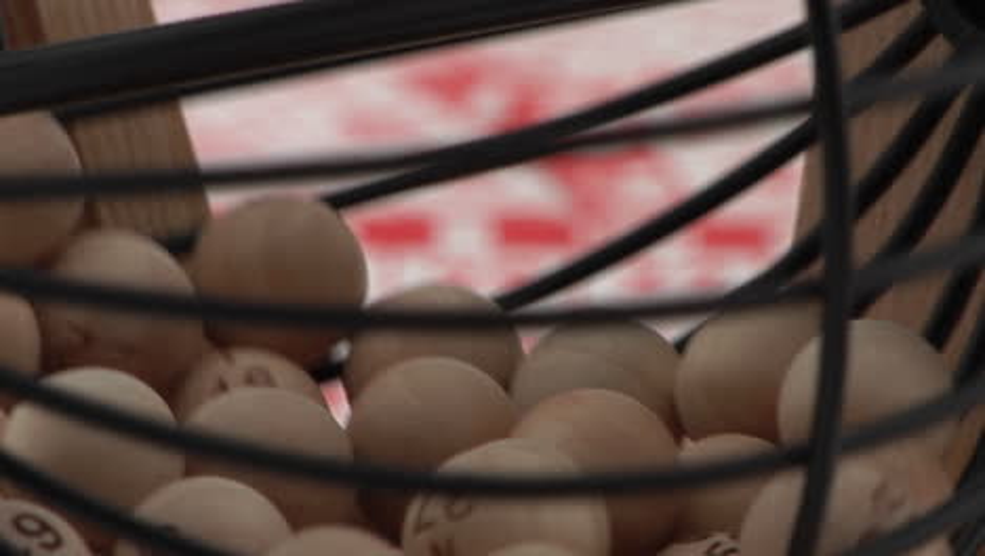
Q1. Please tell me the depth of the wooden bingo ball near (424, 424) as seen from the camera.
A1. Roughly 35.9cm.

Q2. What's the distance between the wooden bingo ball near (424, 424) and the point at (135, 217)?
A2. Roughly 8.2cm.

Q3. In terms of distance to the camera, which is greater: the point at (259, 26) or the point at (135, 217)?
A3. The point at (135, 217).

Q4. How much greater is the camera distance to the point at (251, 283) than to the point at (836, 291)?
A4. Roughly 11.9cm.

